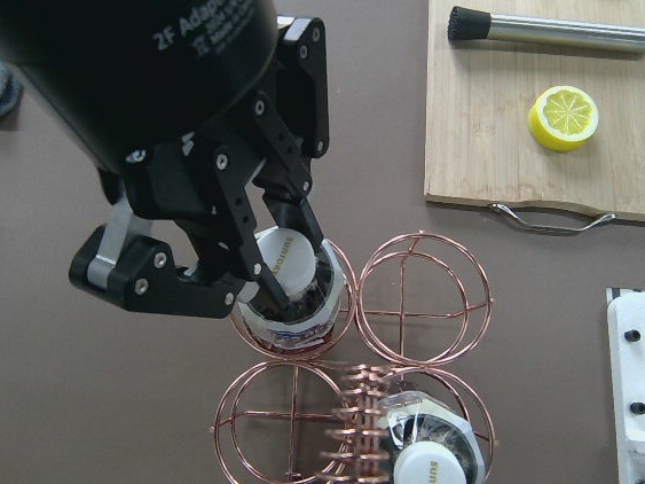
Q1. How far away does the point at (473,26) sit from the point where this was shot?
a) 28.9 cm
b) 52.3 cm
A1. b

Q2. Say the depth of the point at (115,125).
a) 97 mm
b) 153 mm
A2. b

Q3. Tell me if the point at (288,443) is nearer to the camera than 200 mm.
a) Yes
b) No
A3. b

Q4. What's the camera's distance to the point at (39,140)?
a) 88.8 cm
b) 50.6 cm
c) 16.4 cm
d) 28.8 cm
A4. b

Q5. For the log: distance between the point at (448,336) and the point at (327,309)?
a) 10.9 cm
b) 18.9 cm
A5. b

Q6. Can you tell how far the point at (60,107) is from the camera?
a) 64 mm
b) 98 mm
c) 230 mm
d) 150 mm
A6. d

